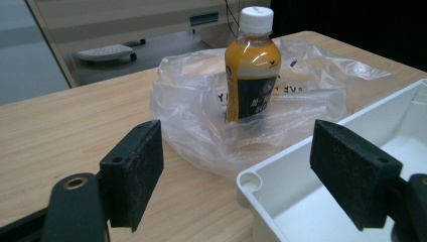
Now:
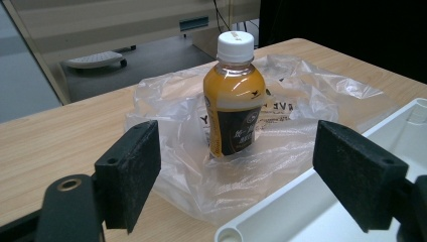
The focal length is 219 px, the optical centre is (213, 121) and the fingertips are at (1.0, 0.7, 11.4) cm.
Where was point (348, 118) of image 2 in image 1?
[356, 99]
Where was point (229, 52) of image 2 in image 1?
[251, 23]
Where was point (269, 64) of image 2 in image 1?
[282, 47]
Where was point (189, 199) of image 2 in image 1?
[213, 150]
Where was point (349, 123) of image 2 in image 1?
[356, 104]
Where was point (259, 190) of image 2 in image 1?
[275, 144]
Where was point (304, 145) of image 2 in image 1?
[316, 109]
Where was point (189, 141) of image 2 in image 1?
[209, 110]
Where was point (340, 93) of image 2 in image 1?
[349, 75]
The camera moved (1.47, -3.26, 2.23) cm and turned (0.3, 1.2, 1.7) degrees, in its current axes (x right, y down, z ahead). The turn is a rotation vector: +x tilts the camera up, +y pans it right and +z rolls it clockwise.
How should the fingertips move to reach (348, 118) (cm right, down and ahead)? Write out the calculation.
Same point in image 1: (356, 99)
Lens distortion: small
Corrected for the turn = (356, 99) rotated by (-0.3, -1.2, -1.7) degrees = (349, 96)
Parallax in y = 96 - 118 = -22 px
Pixels from centre = 96 - 121 = -25 px
Depth = (focal length · move down - pixels from centre · move ahead) / parallax = (219 · (-3.26) - (-25) · 2.23) / (-22) = (-713.94 - (-55.75)) / (-22) = -658.19 / (-22) = 29.9 cm
Right of the camera ≈ 18.6 cm
Down from the camera ≈ -0.4 cm
Offset = (right, down, depth) - fingertips = (18.6, -0.4, 29.9) - (1.0, 0.7, 11.4) = (17.6, -1.1, 18.5) cm
Between the fingers? no
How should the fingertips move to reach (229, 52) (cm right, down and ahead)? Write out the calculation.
Same point in image 1: (251, 23)
Lens distortion: small
Corrected for the turn = (251, 23) rotated by (-0.3, -1.2, -1.7) degrees = (243, 24)
Parallax in y = 24 - 52 = -28 px
Pixels from centre = 24 - 121 = -97 px
Depth = (focal length · move down - pixels from centre · move ahead) / parallax = (219 · (-3.26) - (-97) · 2.23) / (-28) = (-713.94 - (-216.31)) / (-28) = -497.63 / (-28) = 17.8 cm
Right of the camera = (x - centre x) · depth / focal length = (229 - 213) · 17.8 / 219 = 1.3 cm
Down from the camera = (y - centre y) · depth / focal length = (52 - 121) · 17.8 / 219 = -5.6 cm
Offset = (right, down, depth) - fingertips = (1.3, -5.6, 17.8) - (1.0, 0.7, 11.4) = (0.3, -6.3, 6.4) cm
Between the fingers? no
